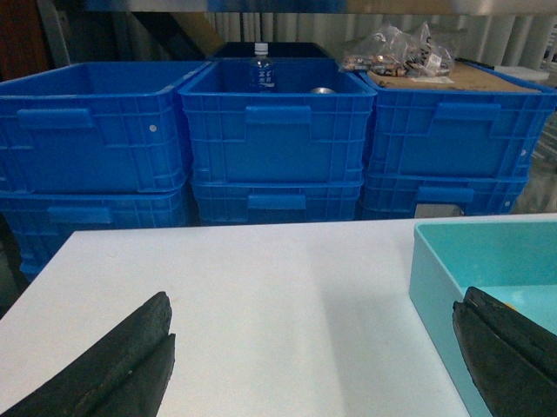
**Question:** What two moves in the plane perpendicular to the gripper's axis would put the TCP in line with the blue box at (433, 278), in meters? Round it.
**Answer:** 0.15 to the right, 0.17 down

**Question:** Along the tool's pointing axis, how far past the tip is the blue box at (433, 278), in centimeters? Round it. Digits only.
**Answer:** 21

